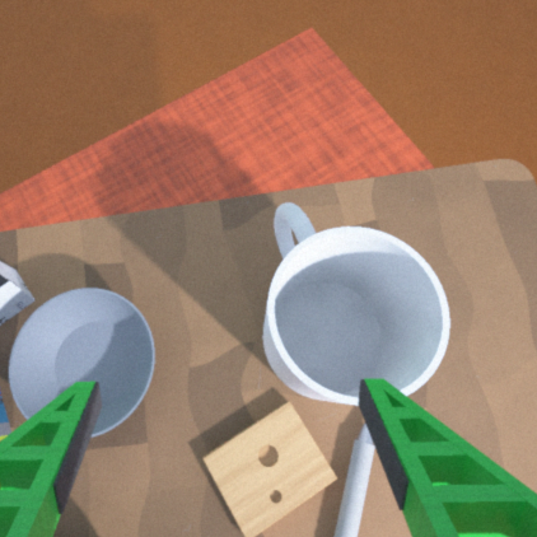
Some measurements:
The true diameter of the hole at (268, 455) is 1.2 centimetres.
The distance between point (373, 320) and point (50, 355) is 21.0 centimetres.
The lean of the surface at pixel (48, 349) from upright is 37 degrees.
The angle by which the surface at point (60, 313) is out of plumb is 30 degrees.
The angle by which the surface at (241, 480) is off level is 0 degrees.
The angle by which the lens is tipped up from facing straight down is 16 degrees.
